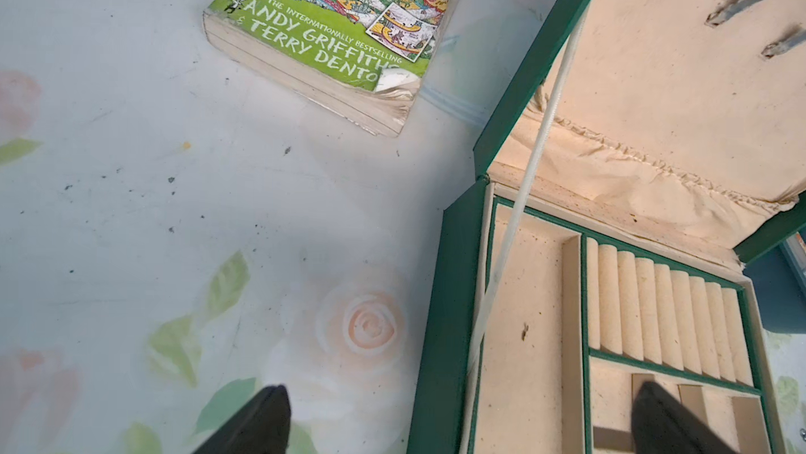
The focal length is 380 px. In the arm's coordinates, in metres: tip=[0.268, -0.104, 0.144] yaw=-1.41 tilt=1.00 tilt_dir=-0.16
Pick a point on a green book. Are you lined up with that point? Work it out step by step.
Green book: pixel (333, 13)
Going straight down, the gripper lands at: (346, 380)
Gap right in the image ≈ -0.042 m
Gap up in the image ≈ 0.205 m
Image right, in the arm's axes = (cos(yaw), sin(yaw)) = (cos(-1.41), sin(-1.41)) = (0.160, -0.987)
Image up, in the arm's axes = (-sin(yaw), cos(yaw)) = (0.987, 0.160)
Move = gap right × image right + gap up × image up = -0.042 × (0.160, -0.987) + 0.205 × (0.987, 0.160) = (0.196, 0.074) m
New position = tip + move = (0.268, -0.104) + (0.196, 0.074) = (0.464, -0.030) m
Distance to move = √(0.196² + 0.074²) = 0.210 m
Lined up (within 0.02 m)? 0.210 ≥ 0.02, so no
